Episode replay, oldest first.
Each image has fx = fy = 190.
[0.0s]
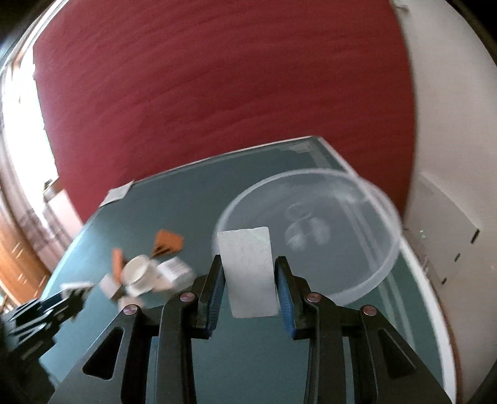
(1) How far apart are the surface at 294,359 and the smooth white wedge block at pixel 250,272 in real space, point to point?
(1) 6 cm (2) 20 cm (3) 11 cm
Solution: (3)
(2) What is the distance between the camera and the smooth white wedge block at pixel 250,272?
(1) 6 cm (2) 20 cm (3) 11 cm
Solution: (3)
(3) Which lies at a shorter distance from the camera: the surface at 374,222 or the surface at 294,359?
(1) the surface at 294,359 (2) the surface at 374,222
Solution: (1)
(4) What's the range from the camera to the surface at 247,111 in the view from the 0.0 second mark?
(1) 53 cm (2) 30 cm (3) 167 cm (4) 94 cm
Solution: (1)
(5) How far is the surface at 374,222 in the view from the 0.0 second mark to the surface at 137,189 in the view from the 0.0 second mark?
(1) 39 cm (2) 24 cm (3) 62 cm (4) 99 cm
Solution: (3)
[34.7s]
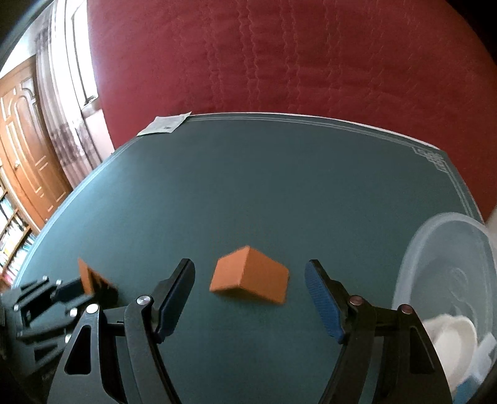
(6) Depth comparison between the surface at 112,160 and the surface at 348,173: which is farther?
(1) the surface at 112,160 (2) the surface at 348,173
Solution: (1)
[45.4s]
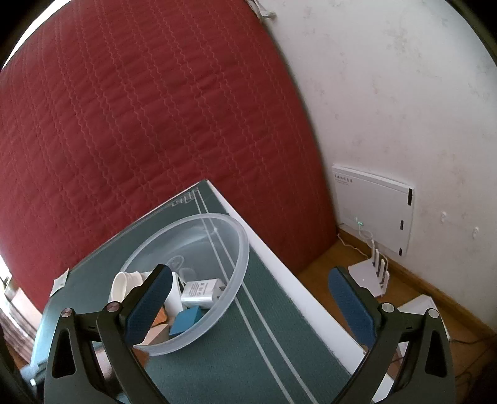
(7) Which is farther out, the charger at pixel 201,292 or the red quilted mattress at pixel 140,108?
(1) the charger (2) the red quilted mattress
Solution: (2)
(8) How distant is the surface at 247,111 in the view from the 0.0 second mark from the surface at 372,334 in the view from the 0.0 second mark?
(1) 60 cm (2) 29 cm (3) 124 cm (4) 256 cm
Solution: (1)
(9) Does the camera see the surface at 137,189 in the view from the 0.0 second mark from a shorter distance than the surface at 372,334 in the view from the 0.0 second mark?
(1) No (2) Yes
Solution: (1)
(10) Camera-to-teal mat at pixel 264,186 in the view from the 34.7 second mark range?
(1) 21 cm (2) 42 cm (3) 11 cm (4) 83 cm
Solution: (1)
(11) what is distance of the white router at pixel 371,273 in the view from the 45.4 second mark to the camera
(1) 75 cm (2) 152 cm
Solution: (1)
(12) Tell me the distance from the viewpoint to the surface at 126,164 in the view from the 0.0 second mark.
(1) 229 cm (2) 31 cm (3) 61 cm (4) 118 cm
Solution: (3)
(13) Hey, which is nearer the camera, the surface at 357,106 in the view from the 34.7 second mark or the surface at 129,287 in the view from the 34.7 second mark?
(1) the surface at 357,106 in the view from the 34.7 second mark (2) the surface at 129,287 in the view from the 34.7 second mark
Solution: (2)
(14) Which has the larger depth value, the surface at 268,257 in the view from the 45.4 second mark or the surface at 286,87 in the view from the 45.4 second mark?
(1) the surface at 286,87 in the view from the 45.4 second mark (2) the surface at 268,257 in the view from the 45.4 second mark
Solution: (1)
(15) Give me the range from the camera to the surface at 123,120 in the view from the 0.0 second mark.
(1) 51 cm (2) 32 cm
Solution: (1)
